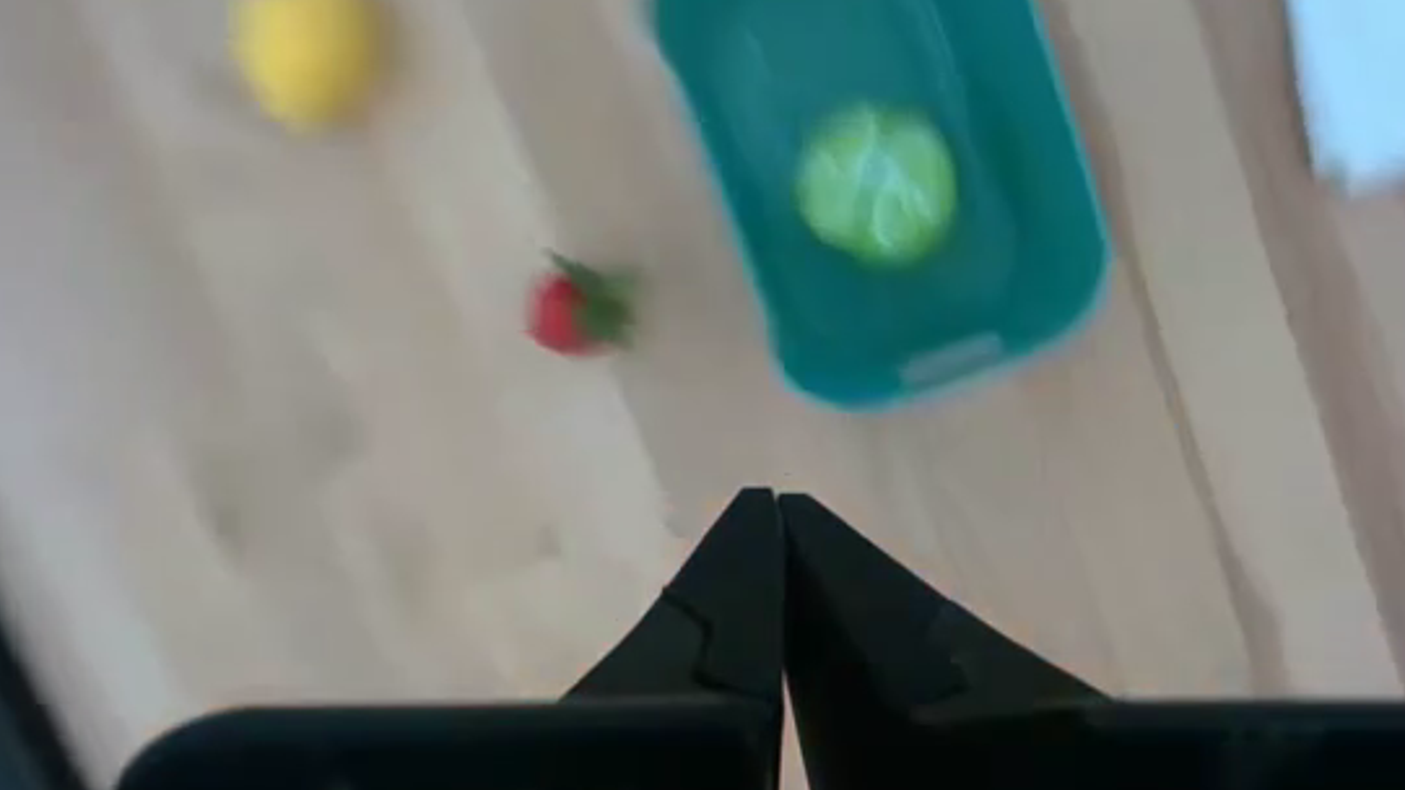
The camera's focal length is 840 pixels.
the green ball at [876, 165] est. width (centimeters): 5.1
